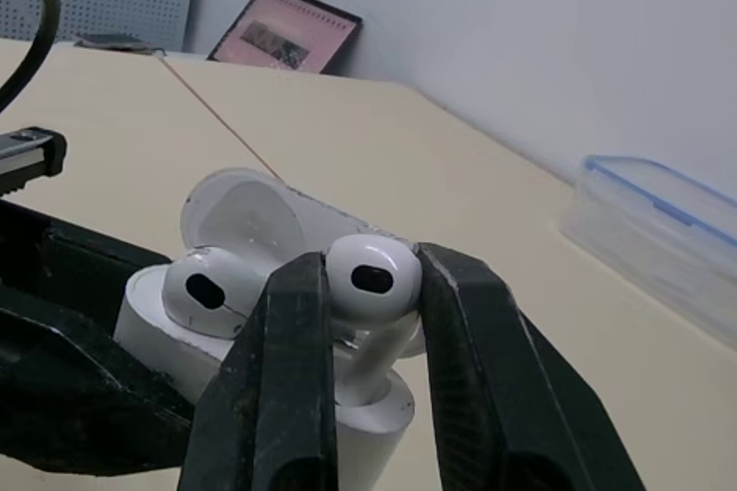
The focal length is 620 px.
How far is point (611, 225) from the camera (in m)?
0.532
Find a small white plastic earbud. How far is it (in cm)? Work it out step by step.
Position in the image: (212, 291)
Edge pixels: (190, 328), (228, 253)
Size in the image = √((228 - 190)² + (328 - 253)²) = 84 px
Actual size ≈ 1.3 cm
Distance = focal length · actual size / size in the image = 620 · 1.3 / 84 = 9.6 cm
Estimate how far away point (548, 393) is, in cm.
6.5
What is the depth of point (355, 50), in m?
1.010
